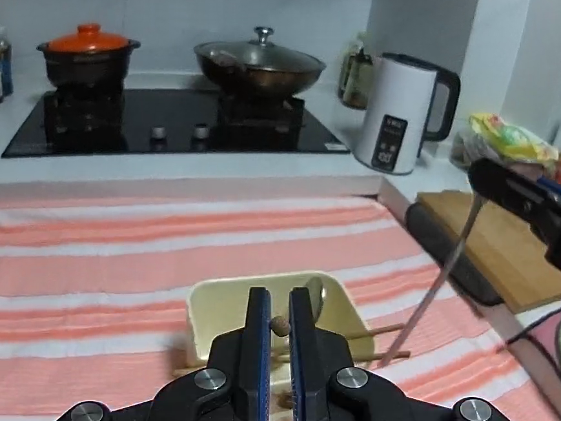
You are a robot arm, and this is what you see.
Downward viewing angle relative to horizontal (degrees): 33
